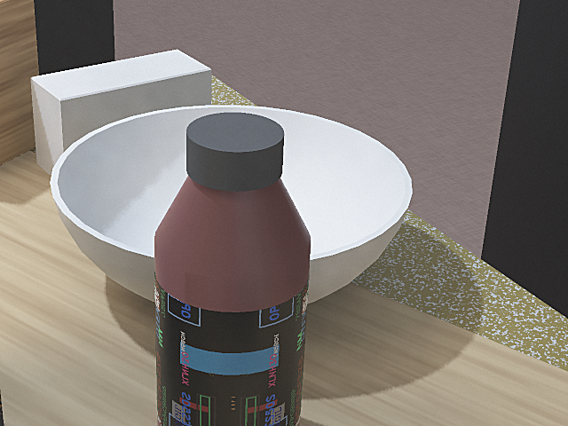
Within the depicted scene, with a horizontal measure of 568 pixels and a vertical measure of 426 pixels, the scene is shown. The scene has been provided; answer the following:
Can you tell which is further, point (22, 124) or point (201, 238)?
point (22, 124)

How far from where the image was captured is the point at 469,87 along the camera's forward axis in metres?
2.471

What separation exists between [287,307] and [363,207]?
16.8 cm

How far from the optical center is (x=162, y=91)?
55.9cm

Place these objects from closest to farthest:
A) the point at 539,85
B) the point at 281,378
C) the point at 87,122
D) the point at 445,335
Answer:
the point at 281,378
the point at 445,335
the point at 87,122
the point at 539,85

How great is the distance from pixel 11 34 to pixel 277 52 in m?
2.099

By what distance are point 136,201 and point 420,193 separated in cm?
150.9

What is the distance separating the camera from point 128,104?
21.63 inches

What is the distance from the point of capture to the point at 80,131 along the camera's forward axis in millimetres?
539

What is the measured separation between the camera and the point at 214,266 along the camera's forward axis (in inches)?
12.59

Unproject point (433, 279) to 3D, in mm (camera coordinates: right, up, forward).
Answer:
(69, -30, 487)

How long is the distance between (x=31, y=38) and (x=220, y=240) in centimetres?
29.0

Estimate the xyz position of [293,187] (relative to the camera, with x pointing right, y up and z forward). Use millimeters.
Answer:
(5, 13, 523)

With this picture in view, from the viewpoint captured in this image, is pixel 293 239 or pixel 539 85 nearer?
pixel 293 239

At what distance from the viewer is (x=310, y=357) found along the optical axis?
0.429 metres

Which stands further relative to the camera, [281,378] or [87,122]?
[87,122]

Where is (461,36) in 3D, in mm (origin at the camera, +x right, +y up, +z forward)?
(467, 464, 2793)

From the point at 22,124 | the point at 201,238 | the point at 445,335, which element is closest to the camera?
the point at 201,238

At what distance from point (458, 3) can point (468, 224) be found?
1350mm

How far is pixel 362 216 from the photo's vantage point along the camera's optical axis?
0.492m

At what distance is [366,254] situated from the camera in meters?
0.421

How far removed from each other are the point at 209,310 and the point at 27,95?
0.290 metres

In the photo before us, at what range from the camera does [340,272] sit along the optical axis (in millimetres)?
416
